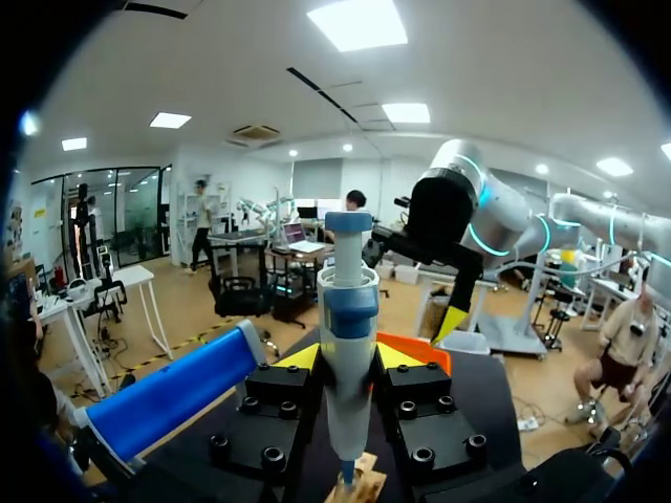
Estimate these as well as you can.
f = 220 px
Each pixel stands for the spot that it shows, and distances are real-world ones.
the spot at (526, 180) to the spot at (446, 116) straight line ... 314 cm
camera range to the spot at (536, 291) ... 172 cm
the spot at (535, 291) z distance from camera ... 173 cm
